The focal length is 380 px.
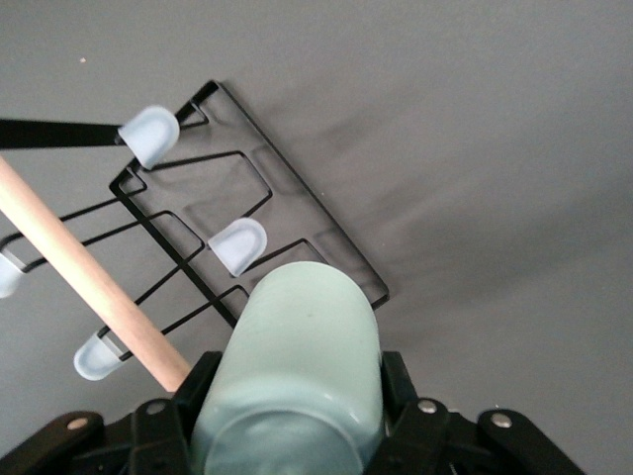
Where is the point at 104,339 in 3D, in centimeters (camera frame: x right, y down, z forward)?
(-10.6, 5.0, 18.7)

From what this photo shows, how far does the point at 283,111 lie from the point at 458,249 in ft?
0.595

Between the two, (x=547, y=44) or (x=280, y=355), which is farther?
(x=547, y=44)

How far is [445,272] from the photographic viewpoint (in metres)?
0.321

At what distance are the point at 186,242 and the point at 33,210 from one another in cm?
18.0

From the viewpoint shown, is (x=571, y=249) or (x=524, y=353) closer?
(x=571, y=249)

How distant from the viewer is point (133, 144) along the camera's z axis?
0.165m

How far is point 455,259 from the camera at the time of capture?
31.8 cm

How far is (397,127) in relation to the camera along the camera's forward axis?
0.978ft

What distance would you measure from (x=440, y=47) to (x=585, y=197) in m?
0.162

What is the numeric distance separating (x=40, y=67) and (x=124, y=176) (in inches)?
4.27

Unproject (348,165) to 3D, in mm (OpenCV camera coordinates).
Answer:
(24, -59, 308)

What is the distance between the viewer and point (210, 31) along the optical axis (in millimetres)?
294

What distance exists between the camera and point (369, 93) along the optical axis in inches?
11.58

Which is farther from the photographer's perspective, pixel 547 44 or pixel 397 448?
pixel 547 44

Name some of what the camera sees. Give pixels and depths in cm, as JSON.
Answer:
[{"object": "cup", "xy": [298, 376], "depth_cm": 11.4}]

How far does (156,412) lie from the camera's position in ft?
0.365

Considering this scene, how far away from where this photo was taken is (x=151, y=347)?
169 mm
